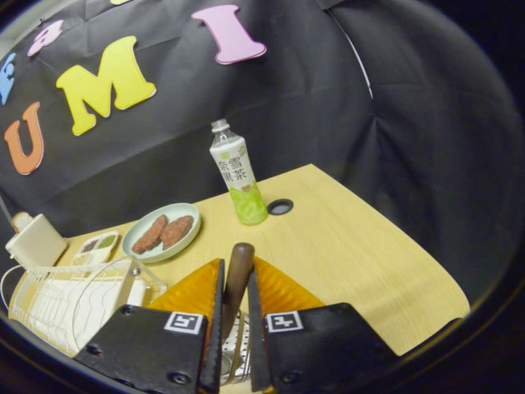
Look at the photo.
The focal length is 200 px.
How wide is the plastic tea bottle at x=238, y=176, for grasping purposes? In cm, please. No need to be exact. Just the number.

5

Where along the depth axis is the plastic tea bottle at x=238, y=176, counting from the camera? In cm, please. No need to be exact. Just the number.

32

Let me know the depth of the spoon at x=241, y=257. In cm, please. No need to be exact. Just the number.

12

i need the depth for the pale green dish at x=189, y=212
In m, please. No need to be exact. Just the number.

0.46

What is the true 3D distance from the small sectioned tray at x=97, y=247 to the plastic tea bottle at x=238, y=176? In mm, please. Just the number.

459

